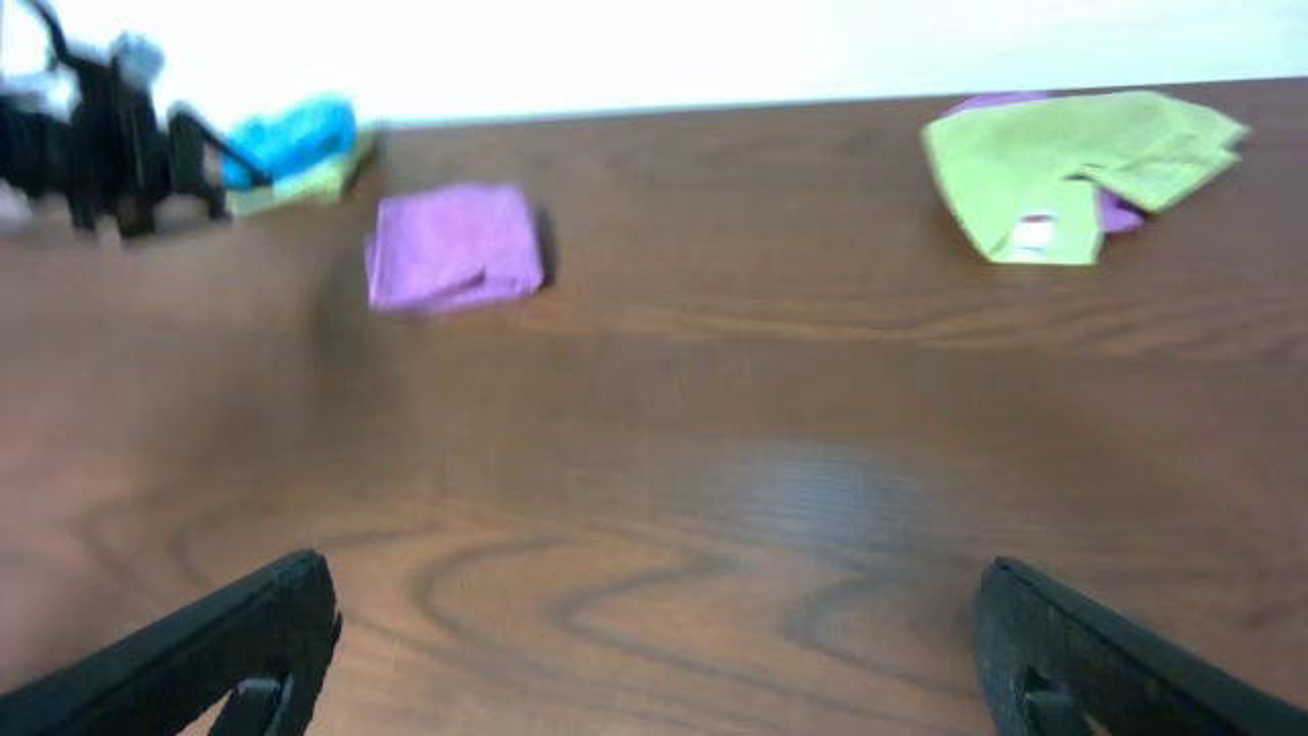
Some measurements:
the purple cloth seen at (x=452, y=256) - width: 15.7 centimeters
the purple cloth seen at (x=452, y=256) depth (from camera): 59.2 centimeters
